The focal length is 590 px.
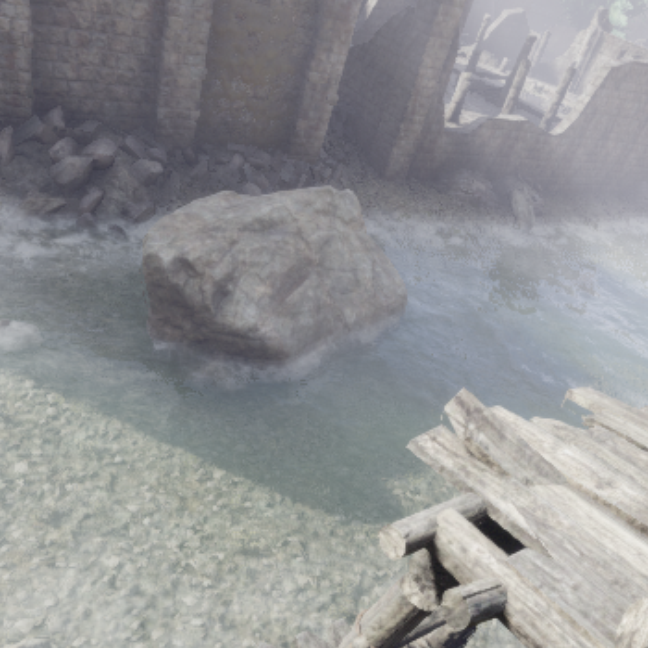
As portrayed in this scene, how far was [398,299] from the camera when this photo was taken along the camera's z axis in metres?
18.2

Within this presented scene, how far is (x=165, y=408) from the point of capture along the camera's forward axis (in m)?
12.9

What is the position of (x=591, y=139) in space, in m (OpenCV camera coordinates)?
(14.17, -9.62, 32.21)

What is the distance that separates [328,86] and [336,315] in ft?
33.0

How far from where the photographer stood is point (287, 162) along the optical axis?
22.7 m

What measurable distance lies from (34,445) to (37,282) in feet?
17.5

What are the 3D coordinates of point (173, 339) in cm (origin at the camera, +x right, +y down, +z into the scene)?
(-349, 41, 1372)

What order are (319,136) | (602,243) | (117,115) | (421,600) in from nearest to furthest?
(421,600)
(117,115)
(319,136)
(602,243)

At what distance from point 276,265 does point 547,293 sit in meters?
14.2

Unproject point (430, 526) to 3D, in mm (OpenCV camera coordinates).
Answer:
(934, 1788, 5070)

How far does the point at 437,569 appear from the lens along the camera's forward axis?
5320 millimetres

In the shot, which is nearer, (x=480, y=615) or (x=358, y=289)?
(x=480, y=615)

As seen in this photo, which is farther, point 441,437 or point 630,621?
point 441,437

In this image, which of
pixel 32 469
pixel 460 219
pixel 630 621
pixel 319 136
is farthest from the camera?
pixel 460 219

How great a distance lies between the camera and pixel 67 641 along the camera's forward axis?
8.31 metres

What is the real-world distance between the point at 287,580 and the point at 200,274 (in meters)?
6.65

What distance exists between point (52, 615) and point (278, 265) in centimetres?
899

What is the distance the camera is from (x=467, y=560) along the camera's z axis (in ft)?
15.9

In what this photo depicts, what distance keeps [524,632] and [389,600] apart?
1594mm

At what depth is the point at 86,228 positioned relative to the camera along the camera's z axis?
16866mm

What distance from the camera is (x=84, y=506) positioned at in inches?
405

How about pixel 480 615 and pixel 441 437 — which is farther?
pixel 441 437

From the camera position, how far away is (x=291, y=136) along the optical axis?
22417 millimetres
